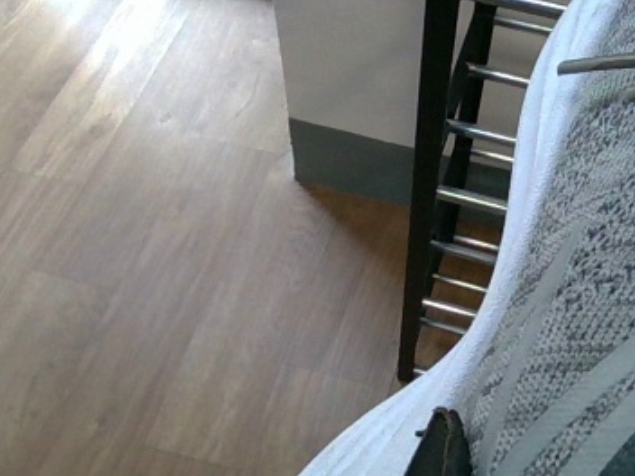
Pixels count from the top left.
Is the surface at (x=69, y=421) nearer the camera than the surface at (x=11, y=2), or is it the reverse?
Comparing the surface at (x=69, y=421) and the surface at (x=11, y=2), the smaller distance from the camera belongs to the surface at (x=69, y=421).
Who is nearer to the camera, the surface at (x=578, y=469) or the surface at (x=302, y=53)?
Of the surface at (x=302, y=53) and the surface at (x=578, y=469), the one nearer the lens is the surface at (x=578, y=469).
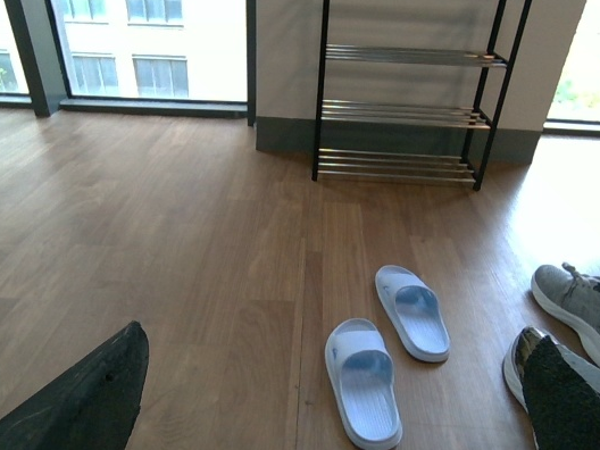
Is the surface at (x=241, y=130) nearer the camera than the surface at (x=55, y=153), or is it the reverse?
Comparing the surface at (x=241, y=130) and the surface at (x=55, y=153), the smaller distance from the camera belongs to the surface at (x=55, y=153).
